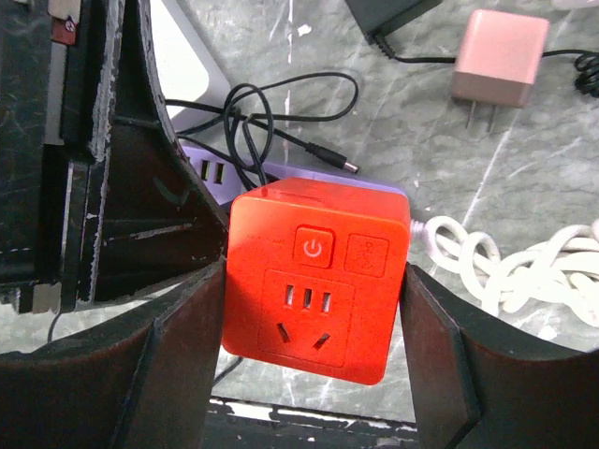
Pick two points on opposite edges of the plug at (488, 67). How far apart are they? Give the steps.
Real size ≈ 4.1 cm
Endpoints: (456, 58), (534, 81)
Size in pixels = √((534 − 456)² + (81 − 58)²) = 81 px
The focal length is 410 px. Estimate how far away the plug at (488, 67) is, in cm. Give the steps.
Distance = focal length × real size ÷ size in pixels = 410 × 4.1 ÷ 81 = 20.8 cm
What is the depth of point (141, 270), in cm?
15.3
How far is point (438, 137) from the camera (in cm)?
24.8
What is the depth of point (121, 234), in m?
0.14
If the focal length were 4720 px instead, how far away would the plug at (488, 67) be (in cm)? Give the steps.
Distance = focal length × real size ÷ size in pixels = 4720 × 4.1 ÷ 81 = 238.9 cm
